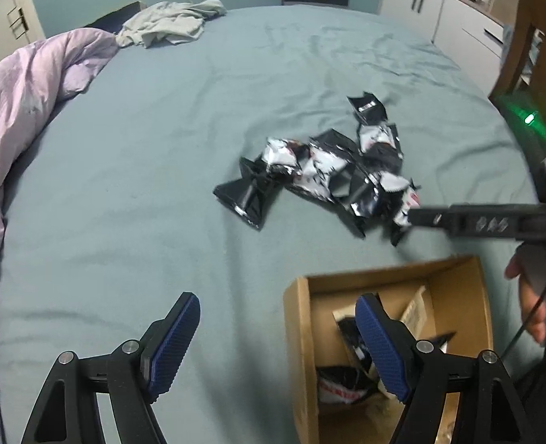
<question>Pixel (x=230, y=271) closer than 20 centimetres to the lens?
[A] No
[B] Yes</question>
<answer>A</answer>
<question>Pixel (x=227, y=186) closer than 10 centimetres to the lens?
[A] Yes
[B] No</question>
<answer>B</answer>
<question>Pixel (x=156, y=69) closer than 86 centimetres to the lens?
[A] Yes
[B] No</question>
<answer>A</answer>
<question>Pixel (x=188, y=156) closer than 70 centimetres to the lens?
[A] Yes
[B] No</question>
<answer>A</answer>
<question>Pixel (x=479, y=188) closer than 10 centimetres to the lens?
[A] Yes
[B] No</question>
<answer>B</answer>
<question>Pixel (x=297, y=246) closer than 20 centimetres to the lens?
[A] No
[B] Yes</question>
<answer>A</answer>
